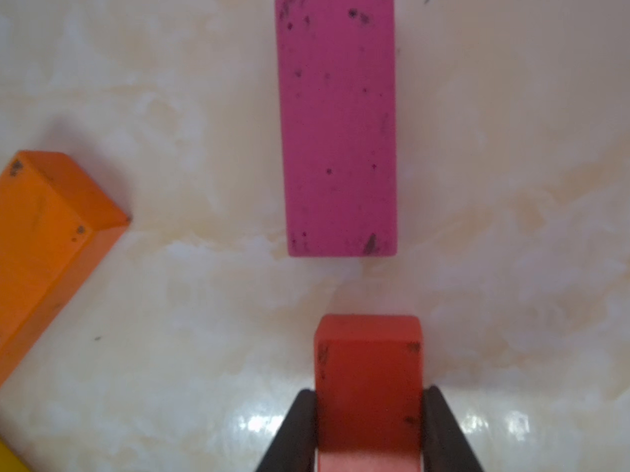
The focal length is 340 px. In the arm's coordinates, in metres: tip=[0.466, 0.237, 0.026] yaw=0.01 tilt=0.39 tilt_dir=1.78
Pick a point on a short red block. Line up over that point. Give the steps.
Short red block: at (369, 367)
Spot straight below the gripper: (363, 408)
Gap right in the image ~ 0.002 m
Gap up in the image ~ 0.016 m
Image right, in the arm's axes = (cos(yaw), sin(yaw)) = (cos(0.01), sin(0.01)) = (1.000, 0.010)
Image up, in the arm's axes = (-sin(yaw), cos(yaw)) = (-0.010, 1.000)
Move = gap right * image right + gap up * image up = 0.002 * (1.000, 0.010) + 0.016 * (-0.010, 1.000) = (0.002, 0.016) m
Target = tip + move = (0.466, 0.237) + (0.002, 0.016) = (0.468, 0.253) m
Length of the move = sqrt(0.002**2 + 0.016**2) = 0.016 m
Lined up to begin with (within 0.02 m)? 0.016 < 0.02, so yes
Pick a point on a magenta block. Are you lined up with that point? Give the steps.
Magenta block: at (338, 122)
Spot straight below the gripper: (363, 408)
Gap right in the image ~ -0.006 m
Gap up in the image ~ 0.074 m
Image right, in the arm's axes = (cos(yaw), sin(yaw)) = (cos(0.01), sin(0.01)) = (1.000, 0.010)
Image up, in the arm's axes = (-sin(yaw), cos(yaw)) = (-0.010, 1.000)
Move = gap right * image right + gap up * image up = -0.006 * (1.000, 0.010) + 0.074 * (-0.010, 1.000) = (-0.007, 0.074) m
Target = tip + move = (0.466, 0.237) + (-0.007, 0.074) = (0.459, 0.311) m
Length of the move = sqrt((-0.007)**2 + 0.074**2) = 0.074 m
Lined up (within 0.02 m)? 0.074 >= 0.02, so no
